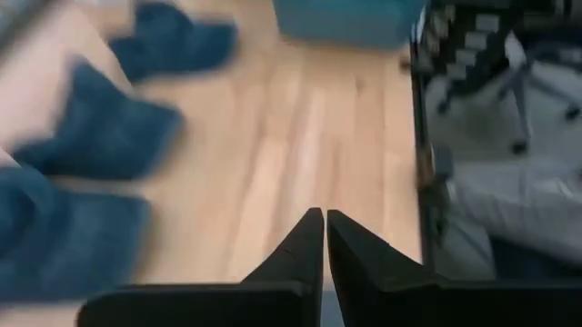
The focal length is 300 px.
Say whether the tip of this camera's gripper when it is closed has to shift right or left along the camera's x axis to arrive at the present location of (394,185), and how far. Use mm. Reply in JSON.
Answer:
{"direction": "right", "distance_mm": 126}

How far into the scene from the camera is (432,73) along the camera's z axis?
509mm

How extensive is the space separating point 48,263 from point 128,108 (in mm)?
206

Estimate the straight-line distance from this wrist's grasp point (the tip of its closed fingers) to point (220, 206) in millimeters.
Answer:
290

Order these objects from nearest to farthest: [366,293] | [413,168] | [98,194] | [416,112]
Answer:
[366,293], [98,194], [413,168], [416,112]

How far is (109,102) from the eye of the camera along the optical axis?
0.39 metres

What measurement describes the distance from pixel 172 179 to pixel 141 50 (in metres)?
0.23

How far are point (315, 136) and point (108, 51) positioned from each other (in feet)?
1.31

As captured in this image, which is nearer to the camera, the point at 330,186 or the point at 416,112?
the point at 330,186

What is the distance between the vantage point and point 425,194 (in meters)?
0.38

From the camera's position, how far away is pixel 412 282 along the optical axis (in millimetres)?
56

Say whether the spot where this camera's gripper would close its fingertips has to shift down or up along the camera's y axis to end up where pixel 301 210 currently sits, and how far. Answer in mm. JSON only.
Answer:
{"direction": "down", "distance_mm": 37}

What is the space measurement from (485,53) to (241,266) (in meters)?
0.73

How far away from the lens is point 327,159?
416 mm

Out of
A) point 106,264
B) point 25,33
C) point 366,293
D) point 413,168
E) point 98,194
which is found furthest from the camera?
point 25,33

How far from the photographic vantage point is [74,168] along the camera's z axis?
14.81 inches

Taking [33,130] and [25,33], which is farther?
[25,33]

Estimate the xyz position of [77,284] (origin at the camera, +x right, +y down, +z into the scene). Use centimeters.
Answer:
(-22.4, 12.3, 30.2)

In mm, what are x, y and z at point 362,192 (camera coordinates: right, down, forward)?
(92, 34, 391)

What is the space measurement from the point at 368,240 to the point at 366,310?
19 mm

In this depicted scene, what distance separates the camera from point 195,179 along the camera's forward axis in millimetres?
396

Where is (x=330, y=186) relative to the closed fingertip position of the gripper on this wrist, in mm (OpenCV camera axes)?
(40, 8, 286)

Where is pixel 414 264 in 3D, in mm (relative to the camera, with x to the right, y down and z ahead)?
(26, 21, 63)

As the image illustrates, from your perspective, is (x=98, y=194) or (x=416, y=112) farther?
(x=416, y=112)

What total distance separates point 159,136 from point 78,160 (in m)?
0.10

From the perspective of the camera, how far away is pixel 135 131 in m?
0.38

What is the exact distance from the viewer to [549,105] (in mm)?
1574
